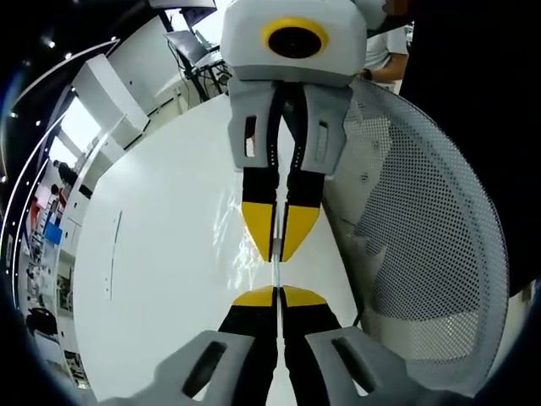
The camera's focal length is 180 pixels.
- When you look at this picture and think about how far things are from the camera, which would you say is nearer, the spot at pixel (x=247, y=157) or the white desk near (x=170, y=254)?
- The spot at pixel (x=247, y=157)
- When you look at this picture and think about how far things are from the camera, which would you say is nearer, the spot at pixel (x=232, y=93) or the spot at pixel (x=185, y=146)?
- The spot at pixel (x=232, y=93)
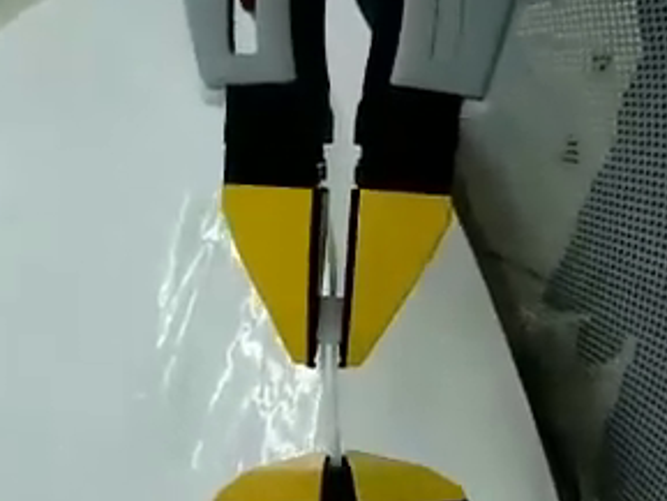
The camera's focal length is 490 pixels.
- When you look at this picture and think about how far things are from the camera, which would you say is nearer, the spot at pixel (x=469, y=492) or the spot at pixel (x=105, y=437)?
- The spot at pixel (x=469, y=492)
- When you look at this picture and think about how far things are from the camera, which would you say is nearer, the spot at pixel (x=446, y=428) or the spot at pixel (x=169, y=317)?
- The spot at pixel (x=446, y=428)
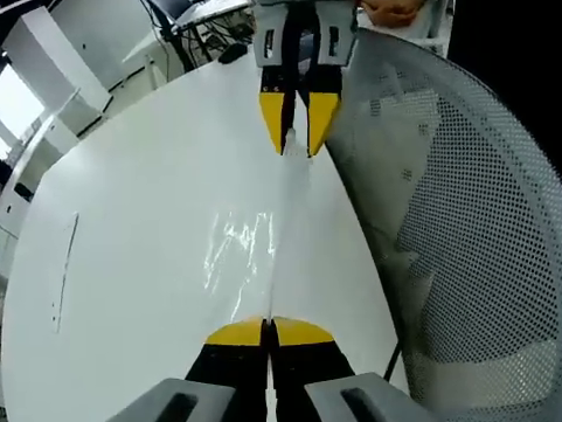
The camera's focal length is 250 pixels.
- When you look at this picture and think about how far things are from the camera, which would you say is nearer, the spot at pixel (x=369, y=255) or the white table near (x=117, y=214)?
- The spot at pixel (x=369, y=255)
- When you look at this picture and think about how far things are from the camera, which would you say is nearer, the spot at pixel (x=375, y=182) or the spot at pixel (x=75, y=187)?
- The spot at pixel (x=375, y=182)
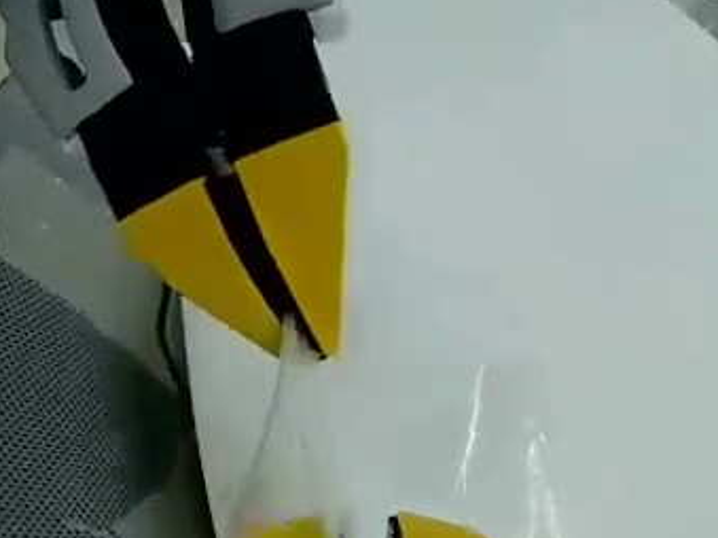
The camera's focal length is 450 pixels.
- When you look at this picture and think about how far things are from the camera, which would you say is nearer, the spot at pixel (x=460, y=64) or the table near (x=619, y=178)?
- The table near (x=619, y=178)
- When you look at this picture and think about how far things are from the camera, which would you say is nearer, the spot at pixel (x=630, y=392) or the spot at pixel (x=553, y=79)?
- The spot at pixel (x=630, y=392)
